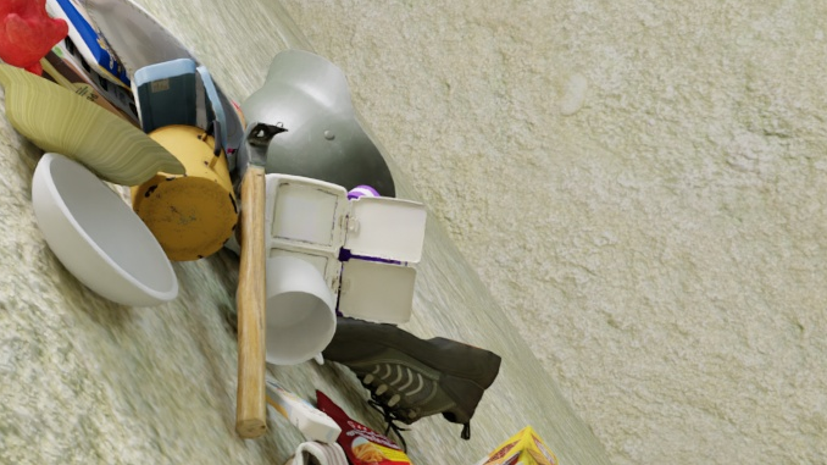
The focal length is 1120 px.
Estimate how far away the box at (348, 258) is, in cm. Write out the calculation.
Edge pixels: (266, 224), (422, 256)
Real size parallel to the image plane ≈ 16.5 cm
Size in the image = √((422 - 266)² + (256 - 224)²) = 159 px
Distance from the camera = focal length · real size / size in the image = 1120 · 16.5 / 159 = 116.2 cm
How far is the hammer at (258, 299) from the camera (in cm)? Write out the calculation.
Edge pixels: (266, 122), (244, 439)
Real size parallel to the image plane ≈ 28.7 cm
Size in the image = √((266 - 244)² + (439 - 122)²) = 318 px
Distance from the camera = focal length · real size / size in the image = 1120 · 28.7 / 318 = 101.1 cm
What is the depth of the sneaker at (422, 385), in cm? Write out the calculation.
Edge pixels: (322, 353), (484, 393)
Real size parallel to the image plane ≈ 18.9 cm
Size in the image = √((484 - 322)² + (393 - 353)²) = 167 px
Distance from the camera = focal length · real size / size in the image = 1120 · 18.9 / 167 = 126.8 cm
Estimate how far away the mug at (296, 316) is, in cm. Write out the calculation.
Edge pixels: (292, 256), (292, 365)
Real size parallel to the image plane ≈ 10.7 cm
Size in the image = 365 - 256 = 109 px
Distance from the camera = focal length · real size / size in the image = 1120 · 10.7 / 109 = 109.9 cm
